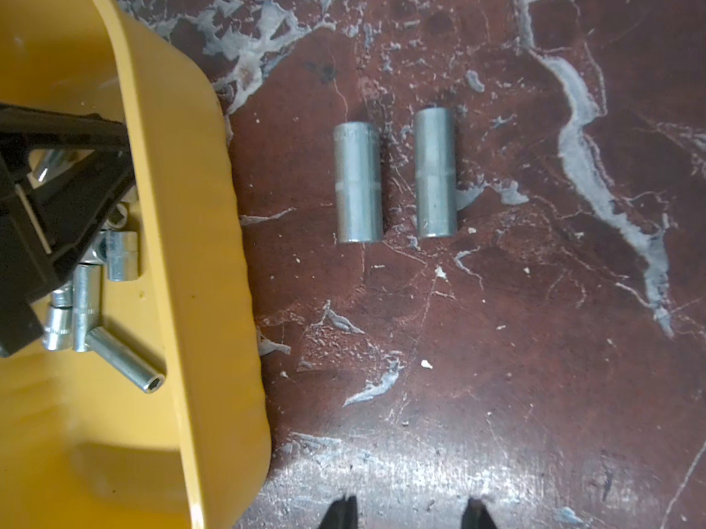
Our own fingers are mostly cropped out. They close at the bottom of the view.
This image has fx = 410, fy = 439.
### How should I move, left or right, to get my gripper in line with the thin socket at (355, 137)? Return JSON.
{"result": "left"}

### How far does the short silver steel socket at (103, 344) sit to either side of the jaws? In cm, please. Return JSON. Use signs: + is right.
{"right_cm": -16.7}

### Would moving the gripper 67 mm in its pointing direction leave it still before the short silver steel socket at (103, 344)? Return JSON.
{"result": true}

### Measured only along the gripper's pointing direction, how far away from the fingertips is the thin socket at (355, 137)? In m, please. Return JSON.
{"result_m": 0.114}

